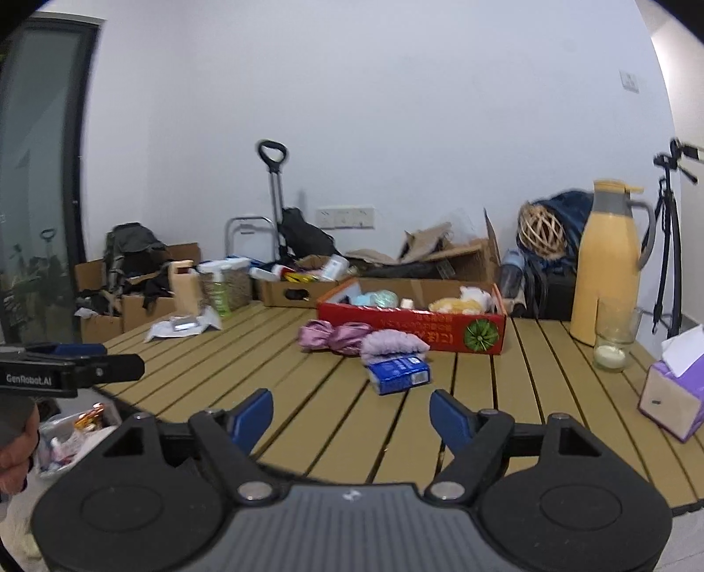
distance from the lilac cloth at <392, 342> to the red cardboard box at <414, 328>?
Roughly 6.9 centimetres in a straight line.

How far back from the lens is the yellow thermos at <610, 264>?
Around 44.4 centimetres.

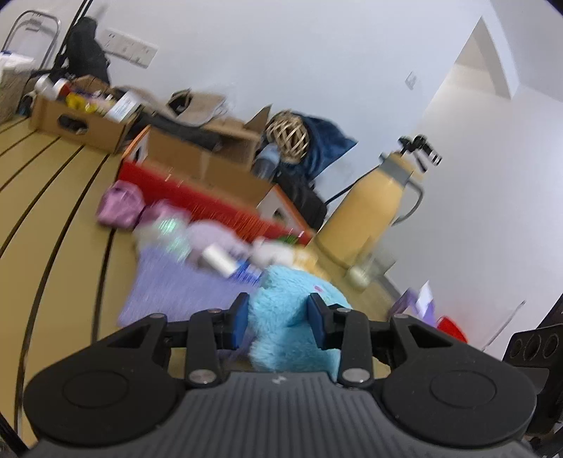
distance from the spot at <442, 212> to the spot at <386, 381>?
Roughly 250.6 centimetres in a straight line.

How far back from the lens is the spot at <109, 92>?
Around 55.5 centimetres.

